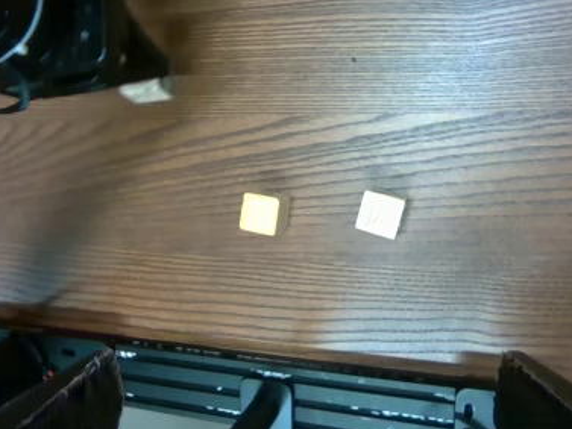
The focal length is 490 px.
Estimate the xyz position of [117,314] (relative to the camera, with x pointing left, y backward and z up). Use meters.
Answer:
(0.161, -0.483, -0.096)

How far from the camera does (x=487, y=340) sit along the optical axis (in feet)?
1.228

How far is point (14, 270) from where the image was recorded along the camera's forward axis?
20.38 inches

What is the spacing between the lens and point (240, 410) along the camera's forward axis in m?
0.424

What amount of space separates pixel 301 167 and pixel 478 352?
201 millimetres

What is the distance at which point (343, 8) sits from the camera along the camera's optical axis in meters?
0.376

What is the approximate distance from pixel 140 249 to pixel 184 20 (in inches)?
8.25

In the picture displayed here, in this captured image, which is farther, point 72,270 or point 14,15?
point 72,270

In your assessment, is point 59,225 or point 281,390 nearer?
point 281,390

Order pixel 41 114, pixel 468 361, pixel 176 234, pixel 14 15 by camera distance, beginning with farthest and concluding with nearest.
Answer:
1. pixel 41 114
2. pixel 176 234
3. pixel 468 361
4. pixel 14 15

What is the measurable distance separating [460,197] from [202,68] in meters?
0.238

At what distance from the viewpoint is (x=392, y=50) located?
1.208ft

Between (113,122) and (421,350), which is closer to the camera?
(421,350)

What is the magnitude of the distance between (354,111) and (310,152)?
0.159ft

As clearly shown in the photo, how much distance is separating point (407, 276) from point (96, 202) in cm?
29.5

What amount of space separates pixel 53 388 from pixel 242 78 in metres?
0.362

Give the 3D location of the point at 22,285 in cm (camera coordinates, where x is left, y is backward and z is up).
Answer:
(27.0, -51.7, -7.3)

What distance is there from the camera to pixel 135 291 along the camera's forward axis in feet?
1.552

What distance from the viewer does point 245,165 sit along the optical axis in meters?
0.420

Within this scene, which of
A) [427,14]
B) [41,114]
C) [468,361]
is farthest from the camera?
[41,114]

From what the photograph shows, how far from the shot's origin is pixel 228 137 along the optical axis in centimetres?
42.1

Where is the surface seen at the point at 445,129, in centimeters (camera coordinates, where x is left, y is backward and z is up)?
(-12.0, -36.4, 6.4)

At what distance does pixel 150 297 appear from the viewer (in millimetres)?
468
